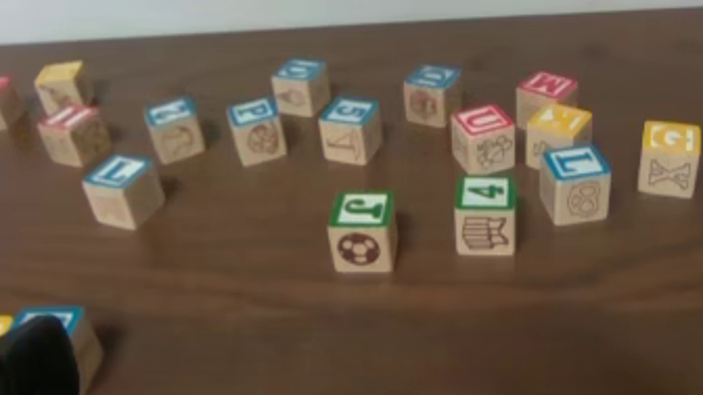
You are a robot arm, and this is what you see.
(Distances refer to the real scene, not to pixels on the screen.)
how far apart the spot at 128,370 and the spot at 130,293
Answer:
My estimate is 5.2cm.
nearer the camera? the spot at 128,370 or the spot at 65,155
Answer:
The closer one is the spot at 128,370.
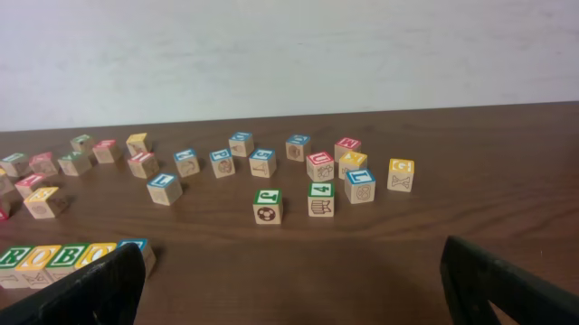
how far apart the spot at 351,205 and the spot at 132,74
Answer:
My estimate is 51.7cm.
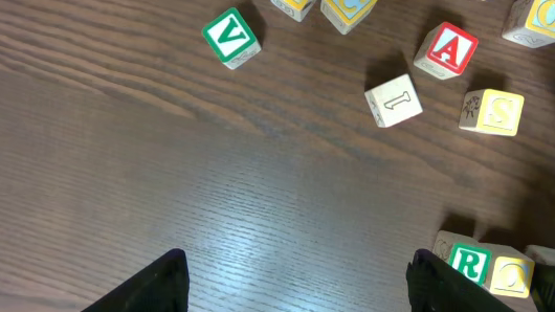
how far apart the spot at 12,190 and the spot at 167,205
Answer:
My estimate is 13.5cm.
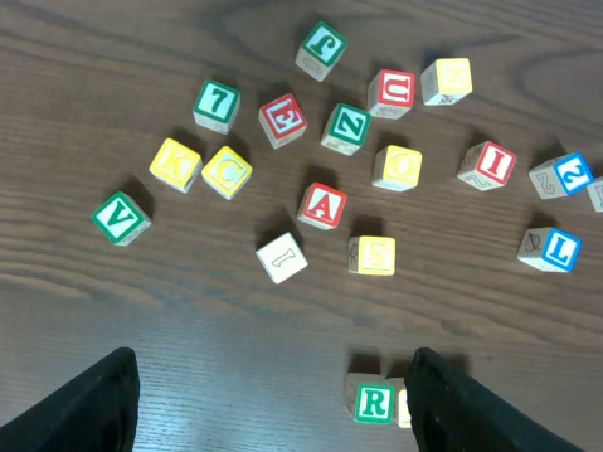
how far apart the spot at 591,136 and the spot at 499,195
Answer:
My estimate is 11.3cm.
